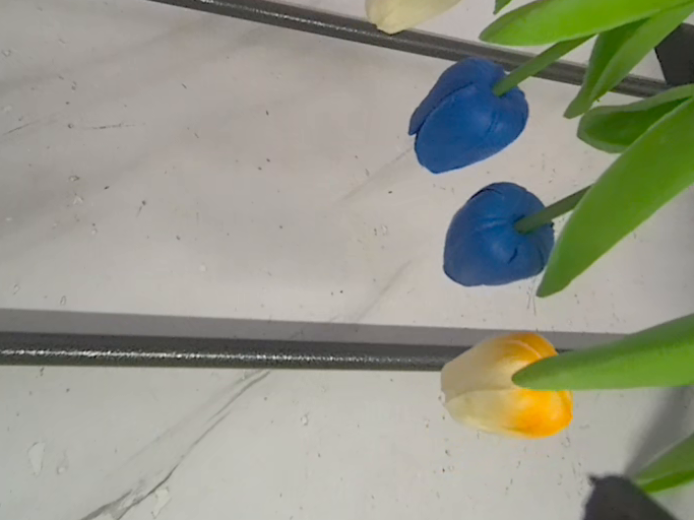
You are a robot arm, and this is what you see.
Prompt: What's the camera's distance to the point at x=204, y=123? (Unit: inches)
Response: 14.3 inches.

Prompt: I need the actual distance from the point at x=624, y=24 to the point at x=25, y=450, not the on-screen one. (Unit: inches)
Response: 10.6 inches.

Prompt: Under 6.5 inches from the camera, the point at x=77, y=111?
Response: No.

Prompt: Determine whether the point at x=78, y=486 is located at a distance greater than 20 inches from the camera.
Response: No.

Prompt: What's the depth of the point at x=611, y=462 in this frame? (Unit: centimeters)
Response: 43.7 centimeters.

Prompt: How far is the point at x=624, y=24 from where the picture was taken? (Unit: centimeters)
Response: 21.9 centimeters.

